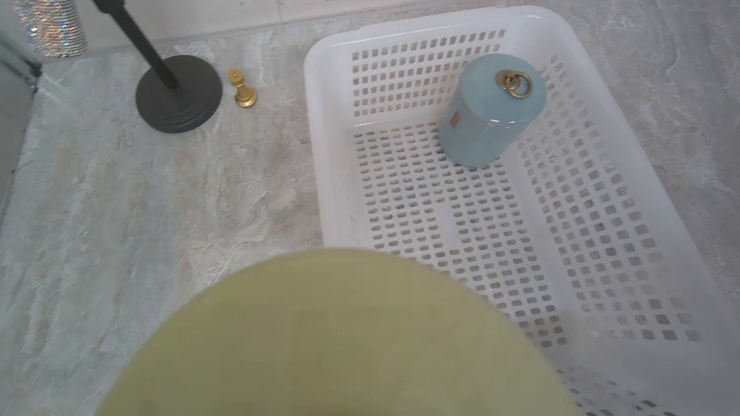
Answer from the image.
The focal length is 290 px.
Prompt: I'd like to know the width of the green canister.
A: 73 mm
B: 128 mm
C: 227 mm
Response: A

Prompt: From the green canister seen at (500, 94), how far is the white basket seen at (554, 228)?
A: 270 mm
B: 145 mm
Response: B

